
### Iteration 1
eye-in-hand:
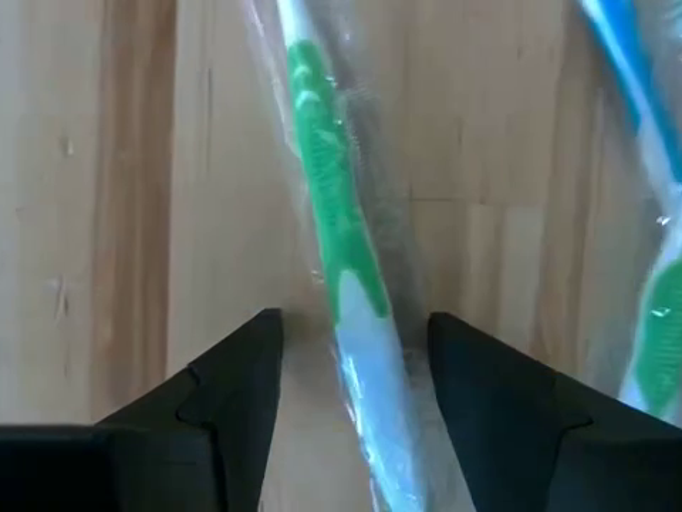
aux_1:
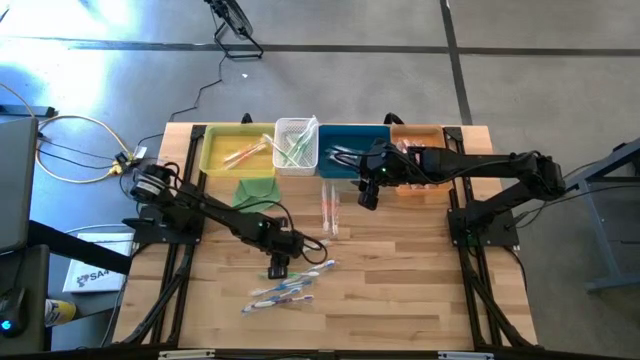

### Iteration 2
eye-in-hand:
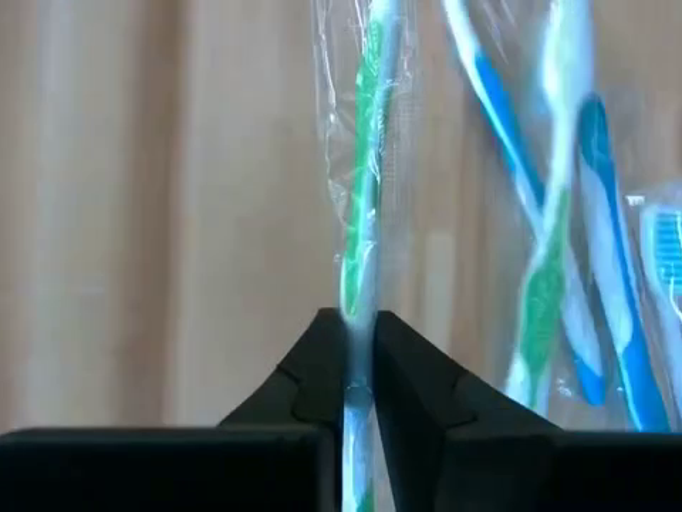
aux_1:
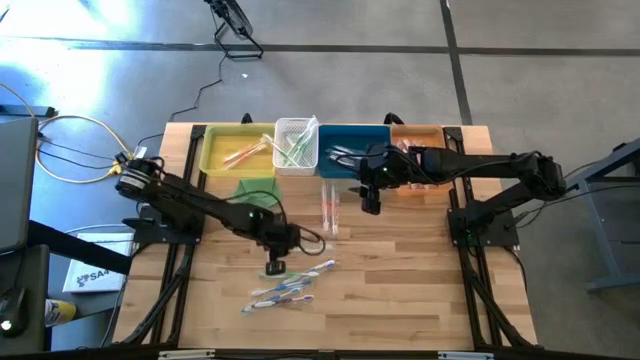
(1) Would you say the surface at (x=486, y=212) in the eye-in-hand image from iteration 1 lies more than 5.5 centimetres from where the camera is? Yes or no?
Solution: yes

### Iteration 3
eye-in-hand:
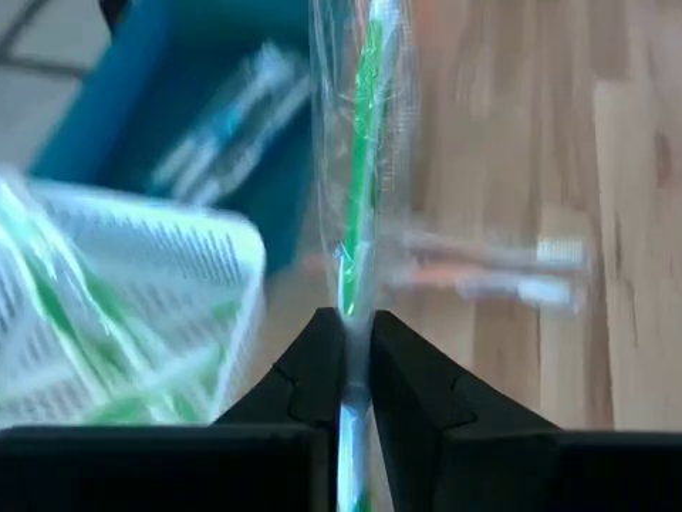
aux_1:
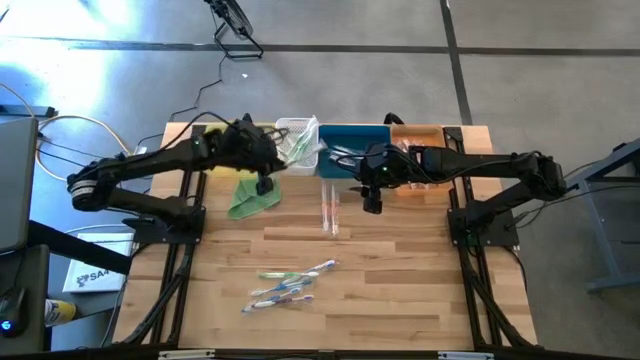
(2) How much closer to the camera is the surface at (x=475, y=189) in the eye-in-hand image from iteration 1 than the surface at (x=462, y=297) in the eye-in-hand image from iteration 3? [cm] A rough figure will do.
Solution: 22
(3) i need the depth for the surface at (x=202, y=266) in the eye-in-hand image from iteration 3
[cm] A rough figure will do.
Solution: 30
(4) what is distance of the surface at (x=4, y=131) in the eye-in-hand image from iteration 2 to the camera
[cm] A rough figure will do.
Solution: 13
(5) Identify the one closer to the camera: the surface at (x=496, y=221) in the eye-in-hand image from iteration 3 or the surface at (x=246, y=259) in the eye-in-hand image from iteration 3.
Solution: surface at (x=246, y=259) in the eye-in-hand image from iteration 3
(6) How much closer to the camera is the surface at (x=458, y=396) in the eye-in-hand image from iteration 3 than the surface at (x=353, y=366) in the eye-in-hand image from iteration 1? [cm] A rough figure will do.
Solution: 4
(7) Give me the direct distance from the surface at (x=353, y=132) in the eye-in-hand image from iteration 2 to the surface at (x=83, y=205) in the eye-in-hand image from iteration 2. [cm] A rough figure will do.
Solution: 8
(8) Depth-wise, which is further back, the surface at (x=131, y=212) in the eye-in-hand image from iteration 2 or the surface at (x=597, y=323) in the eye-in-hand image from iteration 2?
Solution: surface at (x=597, y=323) in the eye-in-hand image from iteration 2
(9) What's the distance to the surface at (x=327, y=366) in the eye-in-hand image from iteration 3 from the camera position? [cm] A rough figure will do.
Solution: 8
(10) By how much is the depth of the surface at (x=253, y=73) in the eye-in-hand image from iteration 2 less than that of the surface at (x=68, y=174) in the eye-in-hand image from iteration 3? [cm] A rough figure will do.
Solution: 19
